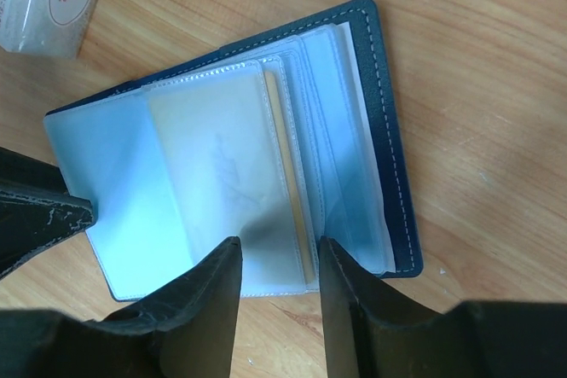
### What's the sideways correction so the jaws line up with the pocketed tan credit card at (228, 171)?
Left: 0.014 meters

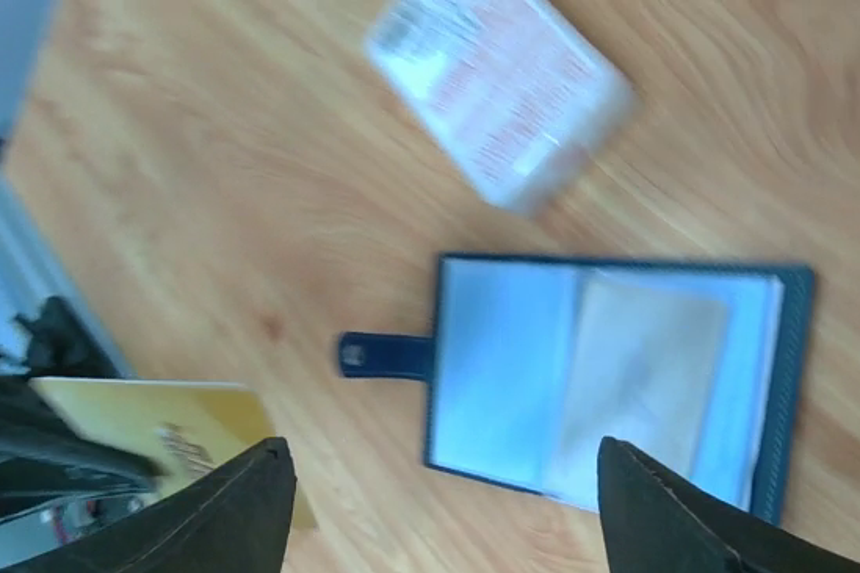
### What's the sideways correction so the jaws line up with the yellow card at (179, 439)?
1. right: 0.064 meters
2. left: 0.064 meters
2. left: 0.064 meters

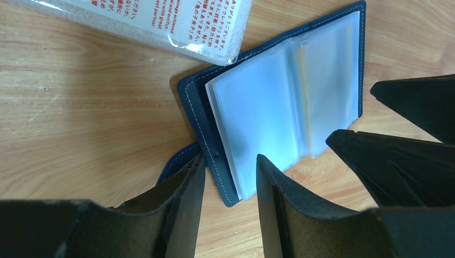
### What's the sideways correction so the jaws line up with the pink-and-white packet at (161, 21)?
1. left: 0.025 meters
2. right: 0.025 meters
1. left: 0.025 meters

